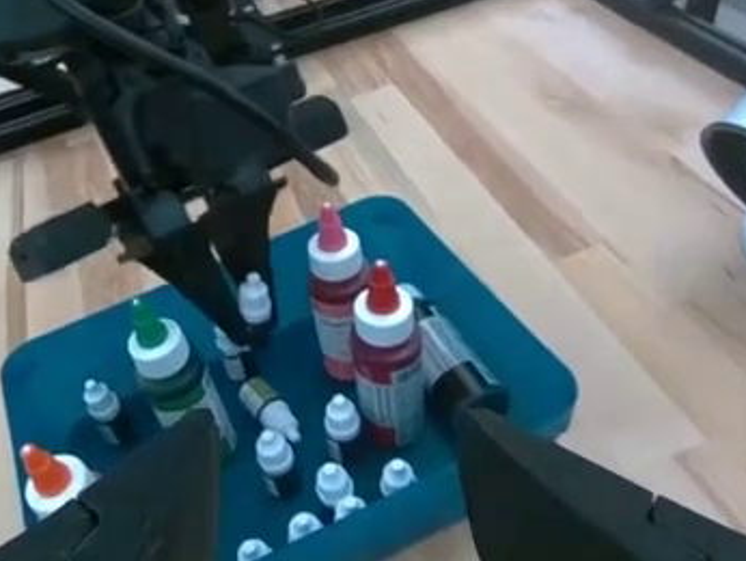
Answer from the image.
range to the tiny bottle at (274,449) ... 350 millimeters
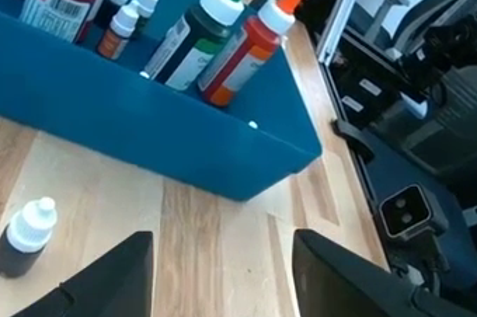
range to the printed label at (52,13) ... 256 millimeters
